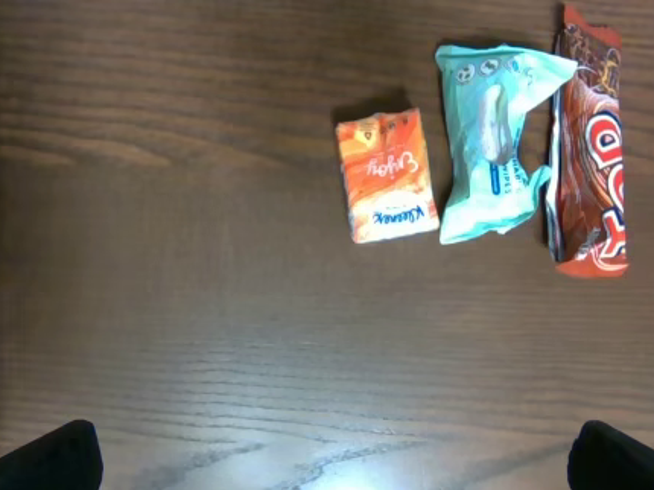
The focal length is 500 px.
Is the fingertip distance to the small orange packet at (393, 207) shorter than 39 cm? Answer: Yes.
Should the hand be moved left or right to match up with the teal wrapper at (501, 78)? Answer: right
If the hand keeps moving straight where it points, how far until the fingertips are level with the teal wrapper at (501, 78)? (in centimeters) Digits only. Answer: 23.5
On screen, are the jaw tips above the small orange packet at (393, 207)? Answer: No.
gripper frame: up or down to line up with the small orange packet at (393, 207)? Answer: down
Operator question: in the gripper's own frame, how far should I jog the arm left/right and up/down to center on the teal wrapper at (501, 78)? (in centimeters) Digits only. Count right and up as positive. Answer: [9.6, 4.9]
